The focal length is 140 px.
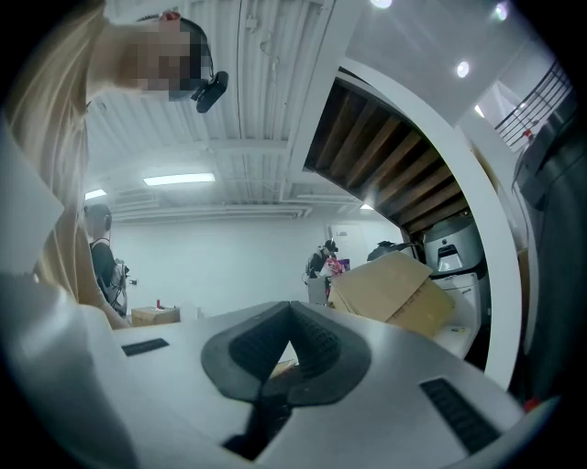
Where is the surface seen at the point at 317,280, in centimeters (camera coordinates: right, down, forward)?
(22.6, 44.6, 123.2)

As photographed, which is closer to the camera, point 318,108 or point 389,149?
point 318,108

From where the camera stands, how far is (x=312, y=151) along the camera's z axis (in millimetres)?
1905

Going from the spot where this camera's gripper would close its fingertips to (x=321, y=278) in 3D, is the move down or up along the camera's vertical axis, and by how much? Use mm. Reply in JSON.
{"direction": "down", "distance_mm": 340}

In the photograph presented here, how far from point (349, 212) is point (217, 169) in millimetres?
3149

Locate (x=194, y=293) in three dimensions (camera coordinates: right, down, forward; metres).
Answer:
(-1.975, 1.226, 2.312)

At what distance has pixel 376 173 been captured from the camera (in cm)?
165.2

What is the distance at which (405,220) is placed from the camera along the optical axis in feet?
6.357

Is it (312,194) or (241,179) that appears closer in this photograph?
(241,179)

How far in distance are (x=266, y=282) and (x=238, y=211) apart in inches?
61.00

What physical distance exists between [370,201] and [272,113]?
1.892 m

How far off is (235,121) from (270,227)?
2.156 metres

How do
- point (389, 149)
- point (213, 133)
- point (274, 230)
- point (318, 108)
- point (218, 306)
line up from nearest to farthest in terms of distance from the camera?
point (318, 108), point (389, 149), point (213, 133), point (218, 306), point (274, 230)

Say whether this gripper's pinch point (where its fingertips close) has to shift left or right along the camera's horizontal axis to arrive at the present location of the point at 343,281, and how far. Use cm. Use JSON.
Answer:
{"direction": "right", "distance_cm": 21.3}

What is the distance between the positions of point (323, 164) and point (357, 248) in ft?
7.513

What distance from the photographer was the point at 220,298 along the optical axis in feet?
7.857

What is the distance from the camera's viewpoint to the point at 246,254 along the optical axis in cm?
280.2

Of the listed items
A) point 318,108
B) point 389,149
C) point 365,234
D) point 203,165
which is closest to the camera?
point 318,108

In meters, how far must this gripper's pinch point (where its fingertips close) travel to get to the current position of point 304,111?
1.672

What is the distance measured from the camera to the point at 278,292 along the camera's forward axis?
8.666ft

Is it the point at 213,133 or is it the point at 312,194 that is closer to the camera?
the point at 213,133

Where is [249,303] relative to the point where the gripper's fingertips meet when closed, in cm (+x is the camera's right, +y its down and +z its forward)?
(-83.9, 133.5, 236.2)

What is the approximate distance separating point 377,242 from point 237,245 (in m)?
3.592

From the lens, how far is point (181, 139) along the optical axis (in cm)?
138.3

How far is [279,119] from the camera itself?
143.1cm

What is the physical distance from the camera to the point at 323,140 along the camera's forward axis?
1.645 m

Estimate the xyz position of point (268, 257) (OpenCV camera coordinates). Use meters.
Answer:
(-0.526, 0.530, 2.856)
